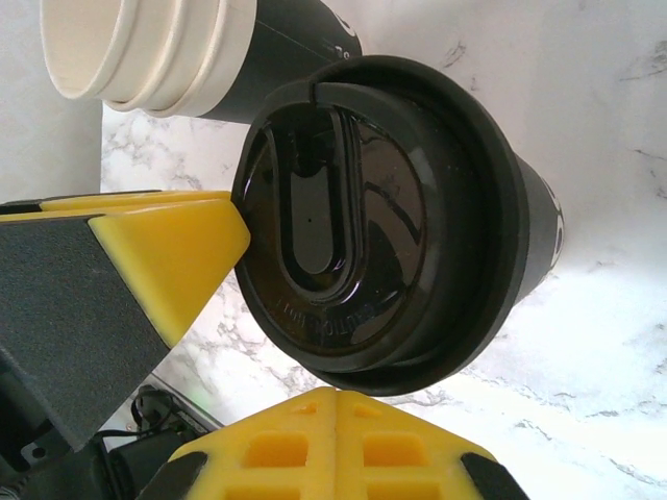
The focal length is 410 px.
depth of the spot at pixel column 383, row 110 ... 0.083m
nearest pick (the spot at pixel column 207, row 124, the spot at pixel column 503, row 344) ... the spot at pixel column 503, row 344
the spot at pixel column 405, row 295 camera distance ... 0.086m
